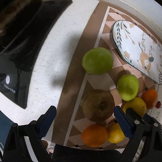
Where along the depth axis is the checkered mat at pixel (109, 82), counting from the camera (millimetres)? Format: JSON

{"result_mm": 177}

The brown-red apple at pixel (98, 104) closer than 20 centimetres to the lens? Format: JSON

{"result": true}

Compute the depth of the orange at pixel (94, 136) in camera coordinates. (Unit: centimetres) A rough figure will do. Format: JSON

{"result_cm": 13}

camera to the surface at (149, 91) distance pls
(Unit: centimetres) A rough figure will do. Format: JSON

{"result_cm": 15}

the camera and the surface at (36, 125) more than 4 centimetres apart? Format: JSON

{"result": true}

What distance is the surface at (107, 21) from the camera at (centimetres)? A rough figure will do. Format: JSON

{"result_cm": 17}

